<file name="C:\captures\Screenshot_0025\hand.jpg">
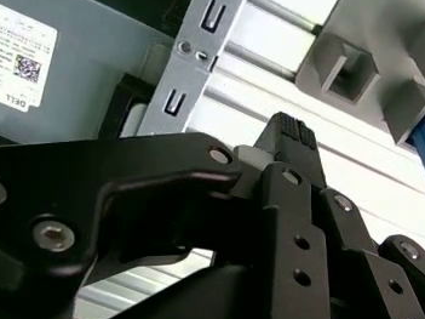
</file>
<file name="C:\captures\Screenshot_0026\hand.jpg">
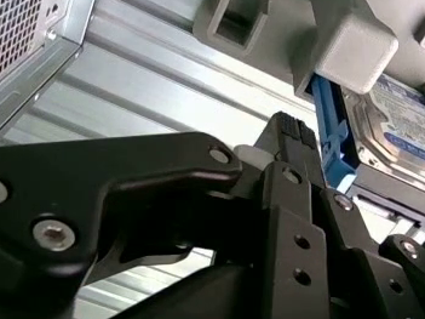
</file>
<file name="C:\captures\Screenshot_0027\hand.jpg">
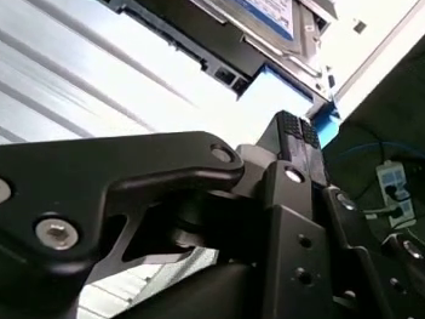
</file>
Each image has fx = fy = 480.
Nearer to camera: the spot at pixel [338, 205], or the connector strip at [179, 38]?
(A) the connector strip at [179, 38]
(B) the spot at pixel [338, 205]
B
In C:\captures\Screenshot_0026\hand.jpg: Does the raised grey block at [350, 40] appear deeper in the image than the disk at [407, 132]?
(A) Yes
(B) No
B
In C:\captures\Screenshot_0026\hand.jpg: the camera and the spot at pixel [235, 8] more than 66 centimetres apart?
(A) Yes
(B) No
B
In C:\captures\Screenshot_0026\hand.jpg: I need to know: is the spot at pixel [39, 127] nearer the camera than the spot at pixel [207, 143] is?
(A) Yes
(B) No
B
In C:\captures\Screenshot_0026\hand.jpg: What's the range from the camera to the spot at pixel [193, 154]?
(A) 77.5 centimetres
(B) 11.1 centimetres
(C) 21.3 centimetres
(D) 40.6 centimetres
B
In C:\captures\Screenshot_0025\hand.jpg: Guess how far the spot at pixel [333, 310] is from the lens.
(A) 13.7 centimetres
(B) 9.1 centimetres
B
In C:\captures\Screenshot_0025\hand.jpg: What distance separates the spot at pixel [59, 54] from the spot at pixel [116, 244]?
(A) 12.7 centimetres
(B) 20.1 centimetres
A
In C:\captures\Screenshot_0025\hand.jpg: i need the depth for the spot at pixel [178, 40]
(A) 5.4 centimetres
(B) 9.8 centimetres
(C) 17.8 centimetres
C
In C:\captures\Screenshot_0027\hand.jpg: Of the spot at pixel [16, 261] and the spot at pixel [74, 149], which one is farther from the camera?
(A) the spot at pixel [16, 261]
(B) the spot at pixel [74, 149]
B
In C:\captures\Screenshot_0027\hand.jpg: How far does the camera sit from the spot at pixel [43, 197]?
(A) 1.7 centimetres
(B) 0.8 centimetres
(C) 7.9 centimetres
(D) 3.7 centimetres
C
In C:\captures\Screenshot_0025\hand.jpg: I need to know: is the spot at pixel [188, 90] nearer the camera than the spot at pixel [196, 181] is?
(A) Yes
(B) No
B
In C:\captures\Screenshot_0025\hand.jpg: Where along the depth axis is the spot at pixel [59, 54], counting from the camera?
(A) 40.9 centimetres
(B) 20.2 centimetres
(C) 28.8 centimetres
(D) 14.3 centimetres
B
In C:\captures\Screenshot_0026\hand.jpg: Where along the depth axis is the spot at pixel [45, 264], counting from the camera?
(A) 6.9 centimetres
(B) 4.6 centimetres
A
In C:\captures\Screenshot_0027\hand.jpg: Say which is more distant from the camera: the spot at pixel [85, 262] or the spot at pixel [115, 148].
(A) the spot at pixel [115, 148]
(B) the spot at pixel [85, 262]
A
